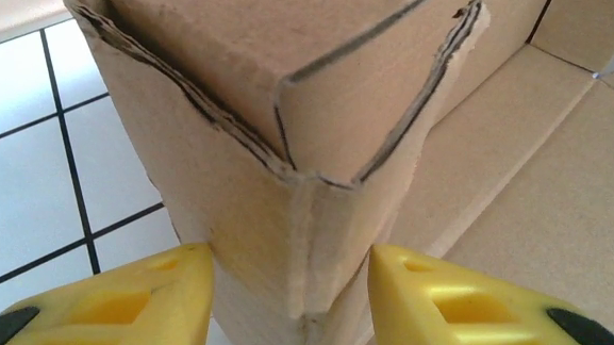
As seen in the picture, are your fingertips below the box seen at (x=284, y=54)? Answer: Yes.
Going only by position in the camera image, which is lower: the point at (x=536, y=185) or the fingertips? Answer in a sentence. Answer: The fingertips are lower in the camera image.
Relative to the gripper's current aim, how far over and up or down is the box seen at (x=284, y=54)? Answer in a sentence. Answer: For a straight-on approach to the box seen at (x=284, y=54), shift the end effector 1 mm left and 51 mm up.
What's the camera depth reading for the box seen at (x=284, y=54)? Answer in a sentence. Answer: In this image, the depth of the box seen at (x=284, y=54) is roughly 64 mm.
